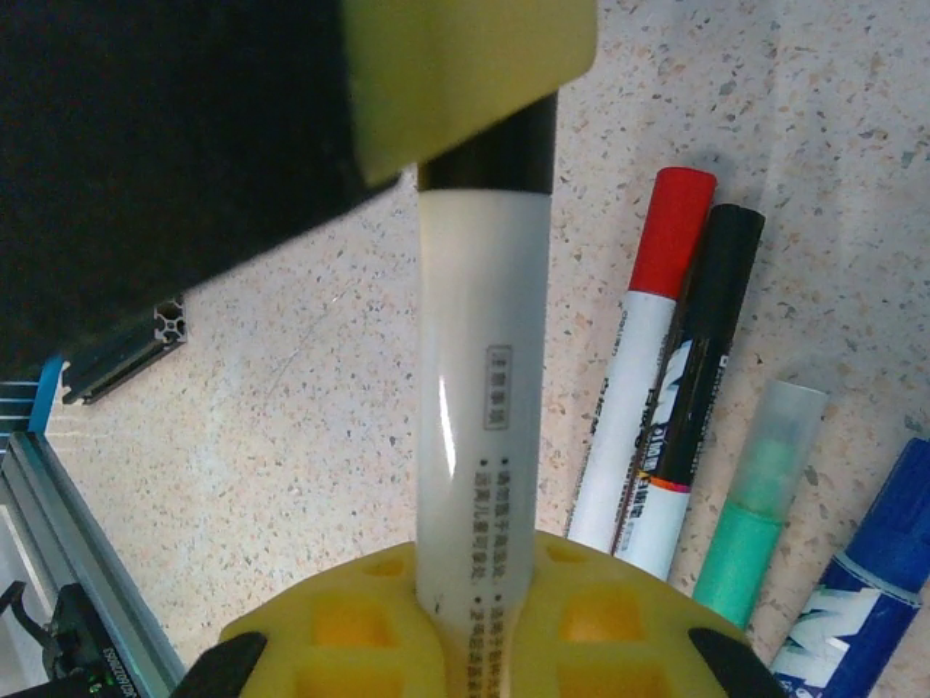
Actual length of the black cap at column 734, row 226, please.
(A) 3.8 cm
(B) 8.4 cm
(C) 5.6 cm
A
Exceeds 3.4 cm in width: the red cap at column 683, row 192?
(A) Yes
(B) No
B
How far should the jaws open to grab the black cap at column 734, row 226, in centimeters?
1.4 cm.
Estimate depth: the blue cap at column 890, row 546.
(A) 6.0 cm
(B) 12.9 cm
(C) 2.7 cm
B
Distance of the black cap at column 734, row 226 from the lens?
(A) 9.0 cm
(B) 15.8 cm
B
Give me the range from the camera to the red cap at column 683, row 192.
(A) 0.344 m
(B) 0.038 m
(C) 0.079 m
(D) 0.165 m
D
